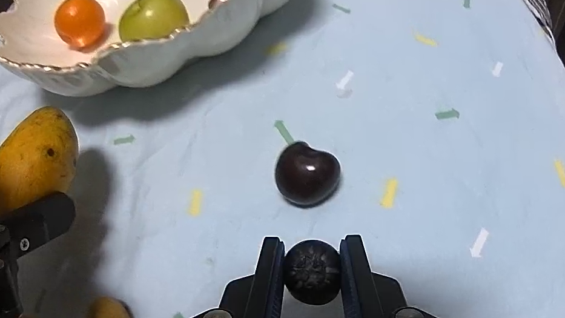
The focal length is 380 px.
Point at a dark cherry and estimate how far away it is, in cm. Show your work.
Pixel: (307, 173)
Endpoints: (275, 164), (336, 189)
Size in pixels = sqrt((336 - 275)^2 + (189 - 164)^2) = 66 px
Physical size: about 3.0 cm
Depth = focal length * physical size / size in pixels = 380 * 3.0 / 66 = 17.3 cm
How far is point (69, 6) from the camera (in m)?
0.23
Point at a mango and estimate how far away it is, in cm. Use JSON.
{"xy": [30, 166], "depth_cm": 13.1}
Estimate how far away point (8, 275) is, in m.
0.08
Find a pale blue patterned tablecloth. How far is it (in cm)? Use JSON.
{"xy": [427, 96], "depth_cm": 20.3}
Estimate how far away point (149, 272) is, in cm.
16.5
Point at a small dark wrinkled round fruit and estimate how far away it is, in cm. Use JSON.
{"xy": [313, 275], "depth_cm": 11.0}
